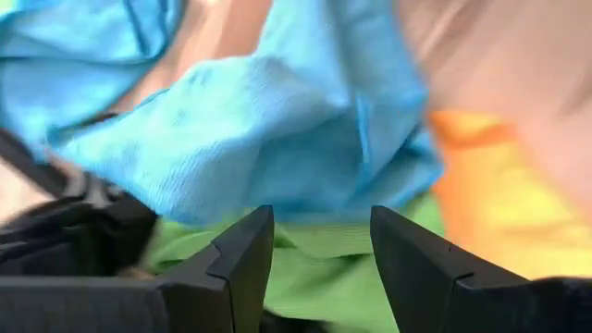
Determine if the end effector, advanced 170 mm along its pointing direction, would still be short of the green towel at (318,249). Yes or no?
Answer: no
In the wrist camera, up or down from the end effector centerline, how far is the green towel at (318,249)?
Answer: down by 60 mm
